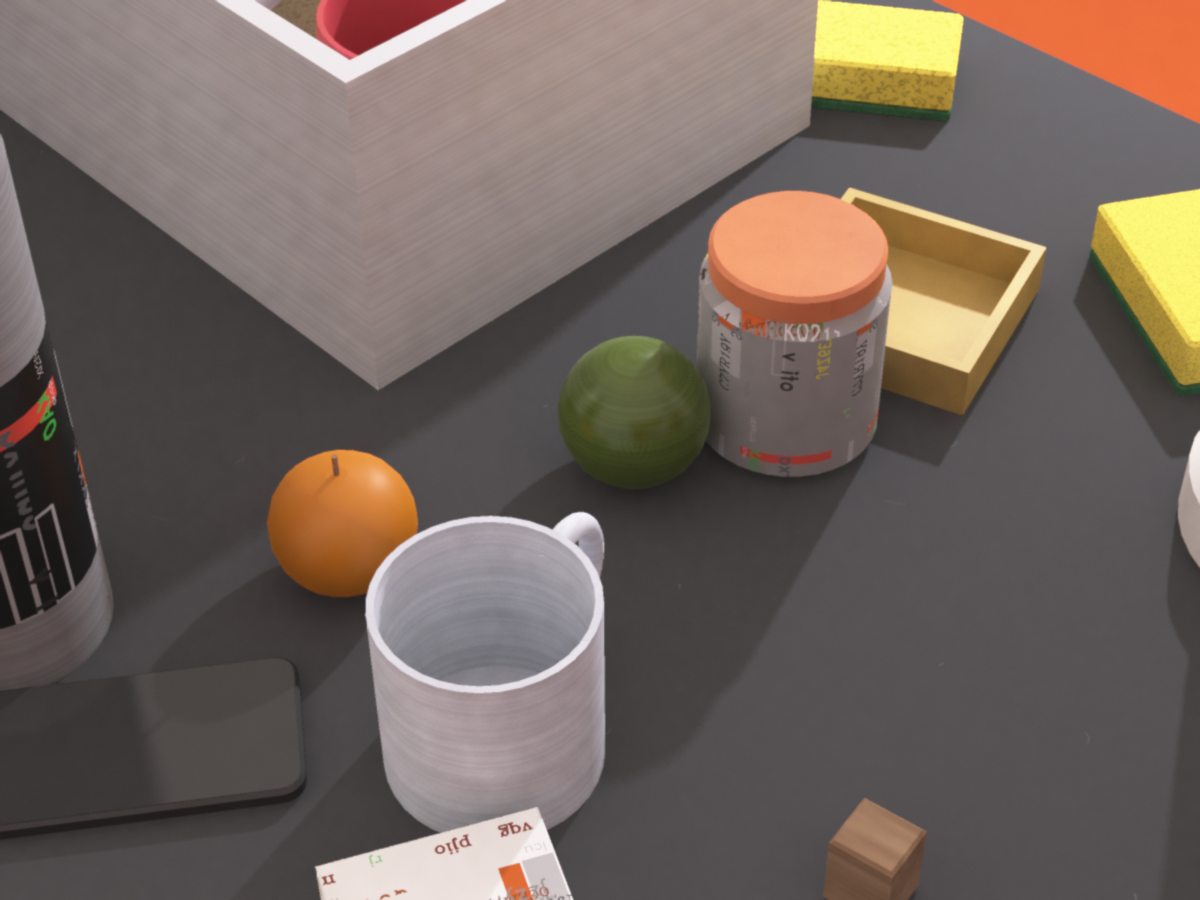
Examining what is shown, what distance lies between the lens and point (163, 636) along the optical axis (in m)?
0.893

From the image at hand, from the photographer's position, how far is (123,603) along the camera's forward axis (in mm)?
907

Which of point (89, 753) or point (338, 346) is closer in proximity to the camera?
point (89, 753)

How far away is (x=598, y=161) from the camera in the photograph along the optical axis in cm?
103.5

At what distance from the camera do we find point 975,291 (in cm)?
104.6

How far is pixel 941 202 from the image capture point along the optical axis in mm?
1103

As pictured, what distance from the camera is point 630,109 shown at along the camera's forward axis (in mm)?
1032

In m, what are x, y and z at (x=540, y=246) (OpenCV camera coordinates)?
(-0.029, -0.098, 1.036)

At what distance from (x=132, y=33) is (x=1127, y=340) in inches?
19.30

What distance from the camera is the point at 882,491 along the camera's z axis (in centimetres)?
95.2

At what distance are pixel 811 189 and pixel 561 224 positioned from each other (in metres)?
0.149

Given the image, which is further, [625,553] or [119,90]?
[119,90]

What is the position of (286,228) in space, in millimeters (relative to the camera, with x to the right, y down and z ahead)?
(-144, -102, 989)

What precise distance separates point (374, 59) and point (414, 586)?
228 mm

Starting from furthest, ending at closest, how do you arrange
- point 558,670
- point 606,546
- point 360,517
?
point 606,546 → point 360,517 → point 558,670

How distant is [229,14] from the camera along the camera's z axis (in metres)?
0.928

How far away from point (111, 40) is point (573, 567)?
0.391 m
